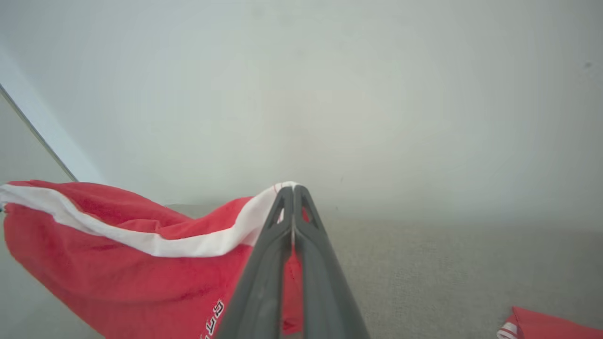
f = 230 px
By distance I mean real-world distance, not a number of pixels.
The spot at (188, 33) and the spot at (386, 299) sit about 62.2 cm from each other.
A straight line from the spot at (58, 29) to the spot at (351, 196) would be 94.6 cm long.
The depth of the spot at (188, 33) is 48.1 cm.
